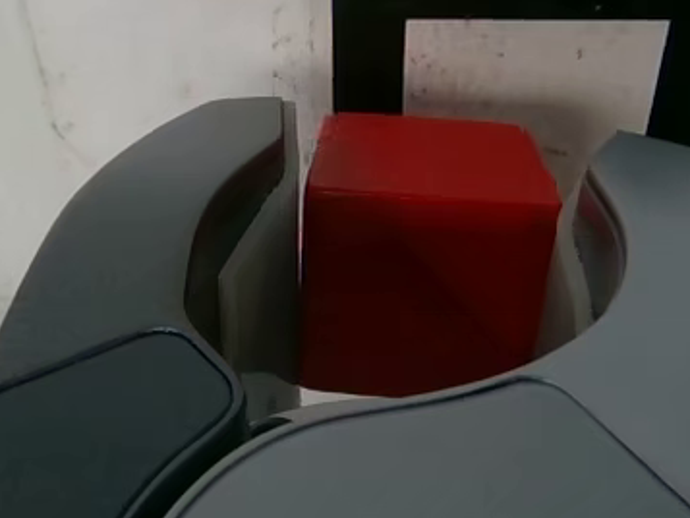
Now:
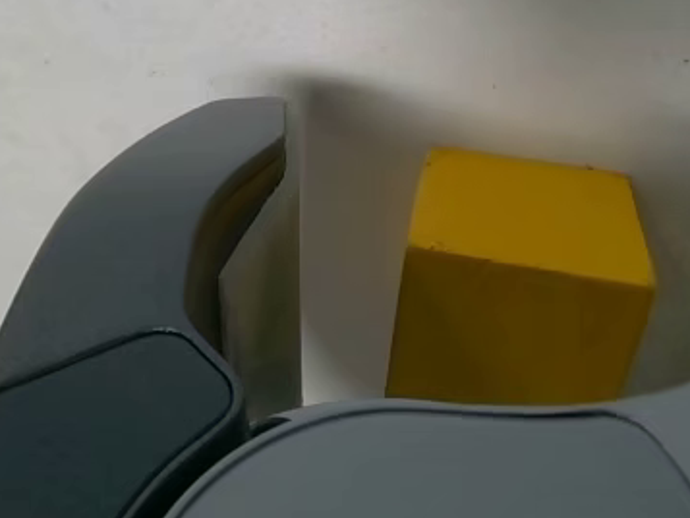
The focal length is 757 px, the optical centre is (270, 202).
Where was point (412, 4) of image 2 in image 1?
out of view
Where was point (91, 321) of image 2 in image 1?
on the gripper
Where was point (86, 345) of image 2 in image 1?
on the gripper
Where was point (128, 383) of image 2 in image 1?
on the gripper
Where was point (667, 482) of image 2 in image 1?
on the gripper
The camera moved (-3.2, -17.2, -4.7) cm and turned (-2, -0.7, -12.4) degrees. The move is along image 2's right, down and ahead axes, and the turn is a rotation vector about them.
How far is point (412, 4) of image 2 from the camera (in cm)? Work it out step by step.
Same point in image 1: out of view, so can't triangulate
Estimated depth ≈ 13.8 cm
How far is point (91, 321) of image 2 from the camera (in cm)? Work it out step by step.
Same point in image 1: it moves with the camera, so can't triangulate
Estimated depth ≈ 7.8 cm
